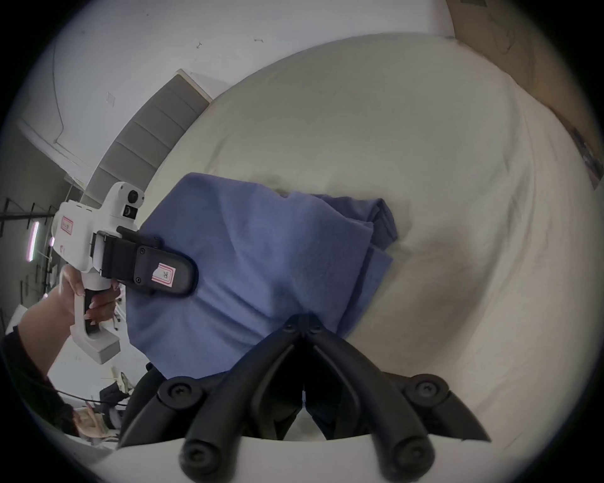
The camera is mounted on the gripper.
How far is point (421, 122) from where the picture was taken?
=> About 12.5 cm
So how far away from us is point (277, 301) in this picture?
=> About 11.1 cm
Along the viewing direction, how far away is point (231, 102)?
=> About 49.9 cm
